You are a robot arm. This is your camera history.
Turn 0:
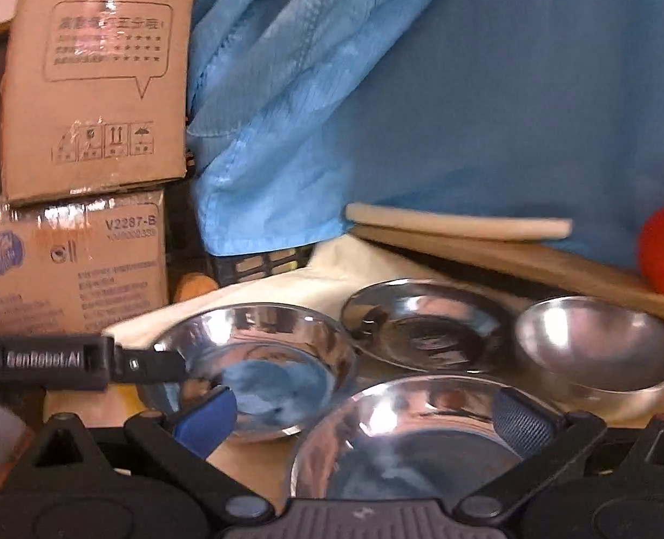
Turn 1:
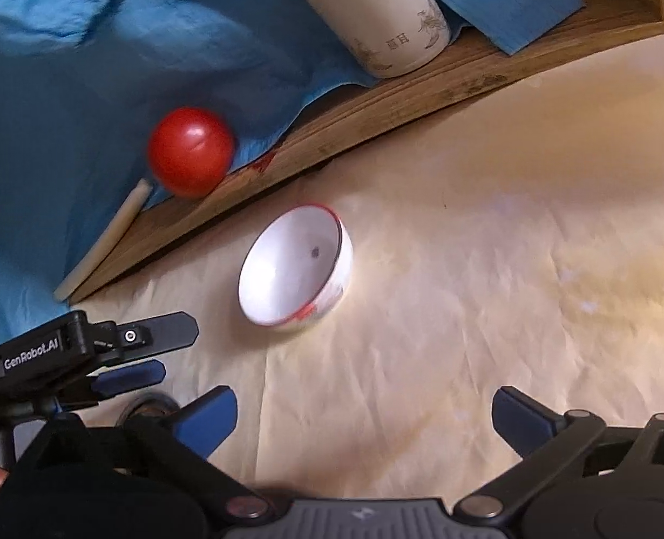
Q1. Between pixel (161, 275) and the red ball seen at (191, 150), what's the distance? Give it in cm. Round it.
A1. 20

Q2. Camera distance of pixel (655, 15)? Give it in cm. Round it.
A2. 13

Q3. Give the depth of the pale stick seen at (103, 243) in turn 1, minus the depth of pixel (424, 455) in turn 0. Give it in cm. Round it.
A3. 20

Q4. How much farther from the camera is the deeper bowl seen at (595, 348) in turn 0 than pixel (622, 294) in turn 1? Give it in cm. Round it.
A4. 10

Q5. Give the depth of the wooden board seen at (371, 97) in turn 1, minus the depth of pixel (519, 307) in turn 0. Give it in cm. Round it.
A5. -11

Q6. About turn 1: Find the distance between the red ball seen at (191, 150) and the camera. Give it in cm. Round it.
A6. 27

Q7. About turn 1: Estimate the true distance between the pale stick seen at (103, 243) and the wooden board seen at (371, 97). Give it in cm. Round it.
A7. 34

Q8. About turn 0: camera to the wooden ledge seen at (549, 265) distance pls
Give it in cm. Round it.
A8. 31

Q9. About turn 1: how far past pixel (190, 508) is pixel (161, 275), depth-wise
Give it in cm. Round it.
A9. 37

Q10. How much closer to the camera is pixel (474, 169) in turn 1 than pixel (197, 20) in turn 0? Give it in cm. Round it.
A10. 9

